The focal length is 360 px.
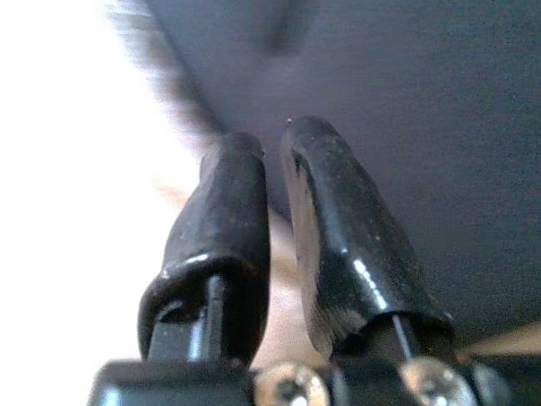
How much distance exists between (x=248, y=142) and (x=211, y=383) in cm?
4.9

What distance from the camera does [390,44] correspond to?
0.794ft

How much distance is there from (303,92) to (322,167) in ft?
0.80

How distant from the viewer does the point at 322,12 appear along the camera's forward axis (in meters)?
0.26

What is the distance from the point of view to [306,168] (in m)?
0.07

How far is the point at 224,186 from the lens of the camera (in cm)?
6.4

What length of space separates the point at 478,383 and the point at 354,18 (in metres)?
0.25

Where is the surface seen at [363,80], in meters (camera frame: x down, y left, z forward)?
(-0.091, -0.068, 0.263)

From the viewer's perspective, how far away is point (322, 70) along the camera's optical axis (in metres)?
0.28

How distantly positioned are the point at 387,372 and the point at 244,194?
1.44 inches

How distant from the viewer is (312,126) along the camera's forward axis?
82 mm

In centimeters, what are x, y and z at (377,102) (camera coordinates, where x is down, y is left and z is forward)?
(-7.3, -7.7, 25.7)

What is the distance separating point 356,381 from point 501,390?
0.02 meters

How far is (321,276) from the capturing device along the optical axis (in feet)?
0.20

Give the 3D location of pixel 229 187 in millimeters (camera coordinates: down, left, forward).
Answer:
(-3, 7, 64)

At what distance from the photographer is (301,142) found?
0.252 ft

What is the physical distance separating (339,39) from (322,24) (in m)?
0.02

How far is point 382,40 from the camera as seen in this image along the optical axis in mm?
244
